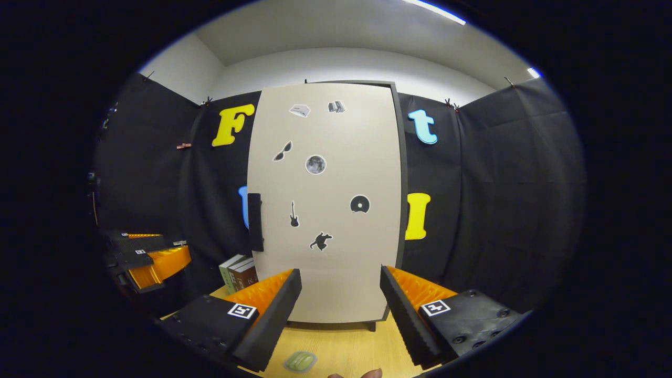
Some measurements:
| extra camera distance the spot at 210,123 compared to the spot at 270,120 | 381 millimetres |
| extra camera distance the spot at 441,138 compared to the spot at 363,249 | 482 millimetres |
| the spot at 236,241 distance from lens | 781 millimetres |
| the spot at 447,230 z-depth | 842 millimetres |
| the spot at 270,80 depth (from camera) | 836 millimetres |
